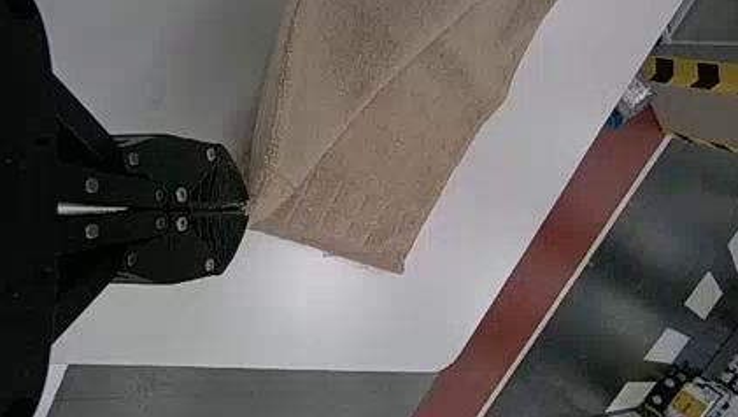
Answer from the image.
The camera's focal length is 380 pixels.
The camera's distance to the point at (509, 370) is greater than its distance to the point at (51, 37) by 2617 mm.
Of the two, the point at (165, 400) and the point at (277, 258), the one nearest the camera is the point at (277, 258).
The point at (440, 53) lies at roughly 329 mm from the camera.
Weighing the point at (214, 339) against the point at (563, 374) for camera distance, the nearer is the point at (214, 339).
